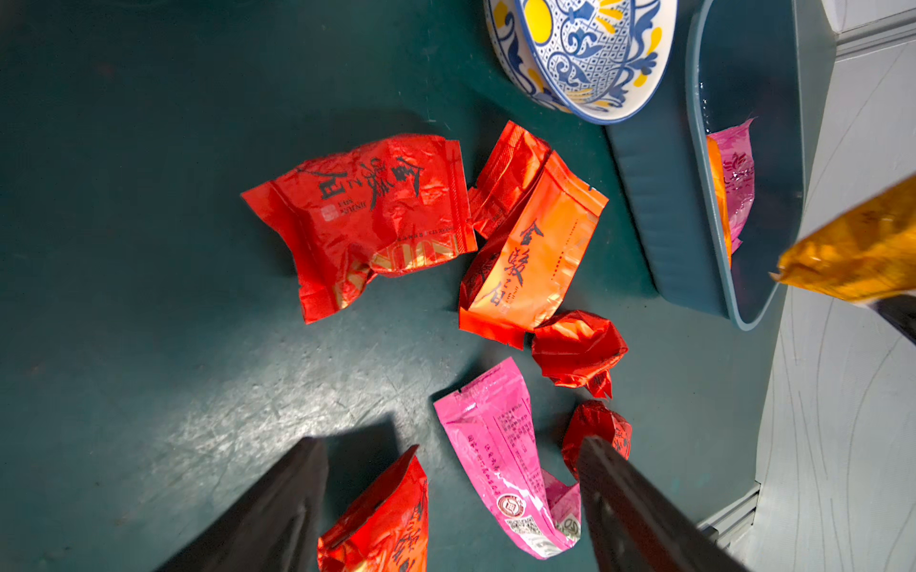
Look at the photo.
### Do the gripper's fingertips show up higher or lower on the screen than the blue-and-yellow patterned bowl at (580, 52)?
lower

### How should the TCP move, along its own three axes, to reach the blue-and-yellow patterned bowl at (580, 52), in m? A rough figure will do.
right by 0.07 m / up by 0.11 m / forward by 0.16 m

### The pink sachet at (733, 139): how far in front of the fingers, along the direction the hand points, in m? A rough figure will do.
approximately 0.24 m

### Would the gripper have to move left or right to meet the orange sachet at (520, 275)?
right

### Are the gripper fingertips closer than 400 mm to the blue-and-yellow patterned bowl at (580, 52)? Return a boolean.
true

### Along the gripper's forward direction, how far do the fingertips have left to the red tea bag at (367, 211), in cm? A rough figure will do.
approximately 6 cm

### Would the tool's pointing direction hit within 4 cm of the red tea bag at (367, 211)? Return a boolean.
false

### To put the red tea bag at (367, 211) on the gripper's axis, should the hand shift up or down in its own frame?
up

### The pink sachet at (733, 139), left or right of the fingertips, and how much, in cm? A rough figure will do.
right by 24 cm

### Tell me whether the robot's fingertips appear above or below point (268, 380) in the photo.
below

